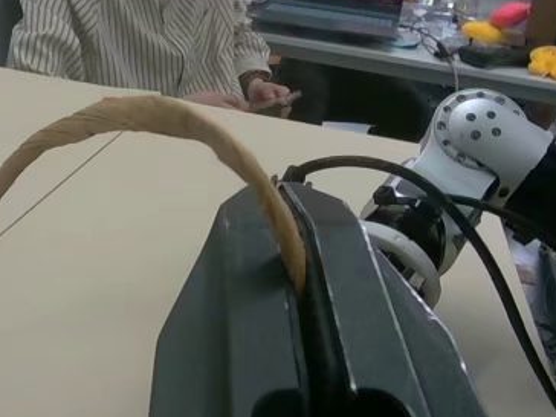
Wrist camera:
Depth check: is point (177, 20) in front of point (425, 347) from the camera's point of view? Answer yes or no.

no

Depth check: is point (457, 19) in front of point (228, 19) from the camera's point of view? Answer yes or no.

no

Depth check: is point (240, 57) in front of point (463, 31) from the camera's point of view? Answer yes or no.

yes

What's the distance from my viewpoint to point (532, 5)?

1253 mm

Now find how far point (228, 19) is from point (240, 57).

90 mm

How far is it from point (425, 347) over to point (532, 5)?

1358 mm

